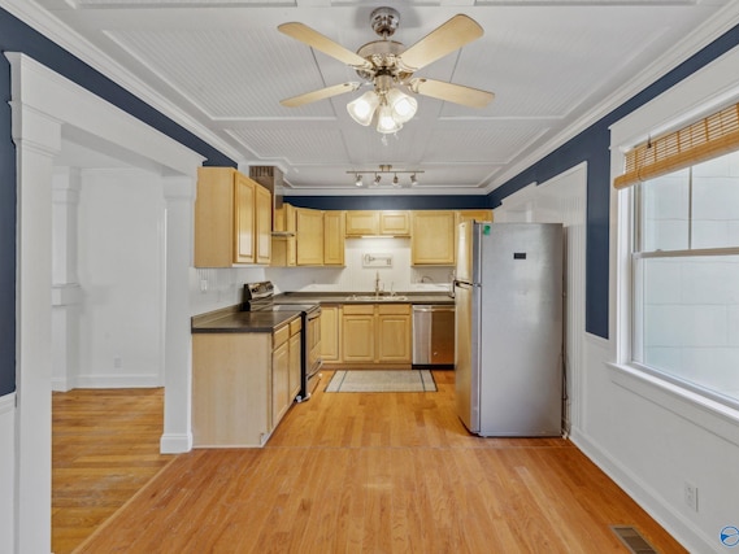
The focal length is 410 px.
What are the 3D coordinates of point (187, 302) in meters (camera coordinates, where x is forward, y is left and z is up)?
(3.06, 1.34, -0.19)

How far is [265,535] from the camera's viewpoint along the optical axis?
2.11 meters

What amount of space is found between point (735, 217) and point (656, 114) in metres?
0.70

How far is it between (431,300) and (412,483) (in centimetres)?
307

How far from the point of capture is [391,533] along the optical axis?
2089 millimetres

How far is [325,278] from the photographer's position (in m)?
6.06

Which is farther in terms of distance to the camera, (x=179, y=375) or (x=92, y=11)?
(x=179, y=375)

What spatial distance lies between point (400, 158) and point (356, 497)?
3.14 metres

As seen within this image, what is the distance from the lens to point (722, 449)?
1.73 m

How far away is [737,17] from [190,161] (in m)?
3.22

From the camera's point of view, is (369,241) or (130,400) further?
(369,241)

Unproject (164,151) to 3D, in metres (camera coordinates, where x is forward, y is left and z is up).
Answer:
(2.75, 1.36, 0.84)

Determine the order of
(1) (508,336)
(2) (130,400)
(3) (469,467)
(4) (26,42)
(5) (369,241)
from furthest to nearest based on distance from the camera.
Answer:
(5) (369,241) > (2) (130,400) > (1) (508,336) > (3) (469,467) > (4) (26,42)

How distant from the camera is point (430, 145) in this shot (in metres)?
3.77

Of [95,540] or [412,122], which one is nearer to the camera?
[95,540]

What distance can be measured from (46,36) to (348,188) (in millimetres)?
4102

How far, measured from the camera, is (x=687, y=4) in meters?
1.65

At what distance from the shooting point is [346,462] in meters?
2.85

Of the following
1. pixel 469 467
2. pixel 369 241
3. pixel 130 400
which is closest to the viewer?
pixel 469 467

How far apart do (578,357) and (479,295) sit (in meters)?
0.88

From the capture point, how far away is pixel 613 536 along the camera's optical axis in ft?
6.64

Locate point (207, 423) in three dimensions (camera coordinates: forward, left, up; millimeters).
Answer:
(3111, 1222, -1108)

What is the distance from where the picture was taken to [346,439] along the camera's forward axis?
3231 mm
